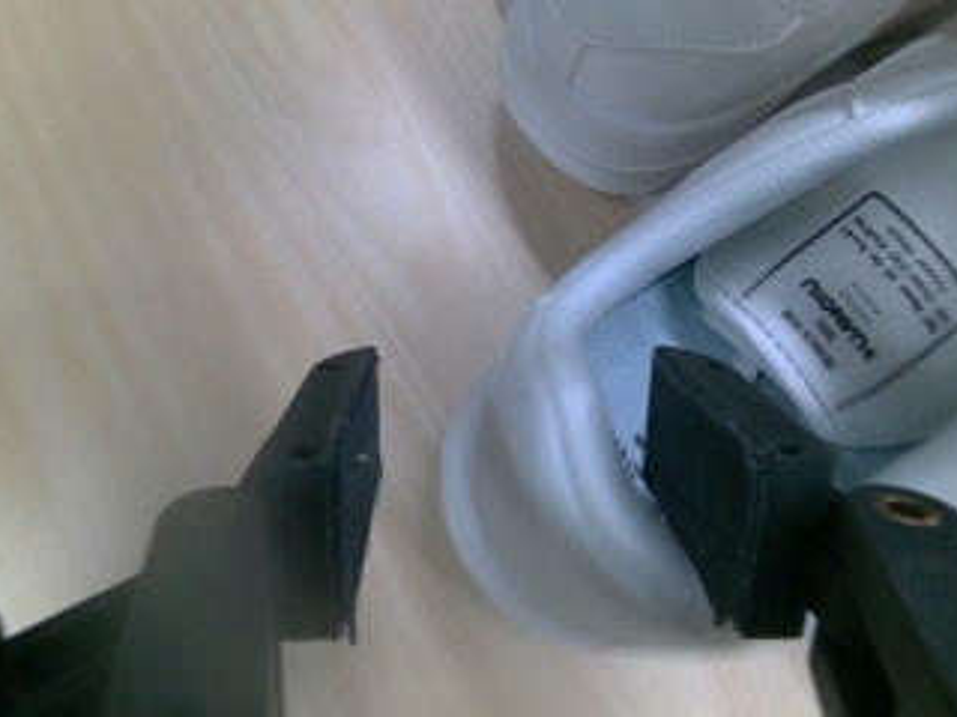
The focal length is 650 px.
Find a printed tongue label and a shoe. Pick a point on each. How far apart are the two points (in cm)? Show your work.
Printed tongue label: pixel (859, 300), depth ≈ 14.9 cm
Shoe: pixel (925, 162), depth ≈ 14.3 cm
Gap across the image ≈ 3.2 cm
Depth gap = 14.9 − 14.3 = 0.6 cm
Straight-line distance = √(gap across the image² + depth gap²) = √(3.2² + 0.6²) = 3.3 cm
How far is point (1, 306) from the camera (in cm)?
21.5
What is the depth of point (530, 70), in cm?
19.5
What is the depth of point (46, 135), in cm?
23.1
